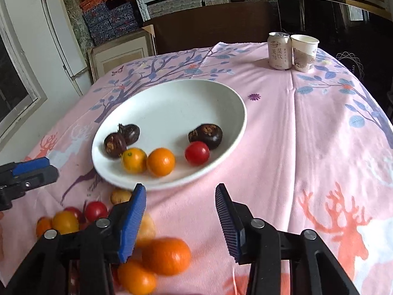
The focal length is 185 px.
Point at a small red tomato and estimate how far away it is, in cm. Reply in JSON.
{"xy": [197, 152], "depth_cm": 22.8}
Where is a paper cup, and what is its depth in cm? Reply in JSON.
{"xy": [303, 52], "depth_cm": 32.5}
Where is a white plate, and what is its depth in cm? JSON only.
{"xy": [174, 106], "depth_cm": 36.1}
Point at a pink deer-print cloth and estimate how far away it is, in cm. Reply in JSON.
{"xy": [329, 162], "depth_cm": 18.3}
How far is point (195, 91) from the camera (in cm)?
35.8
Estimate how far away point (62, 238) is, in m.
0.065
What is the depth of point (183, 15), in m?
1.037
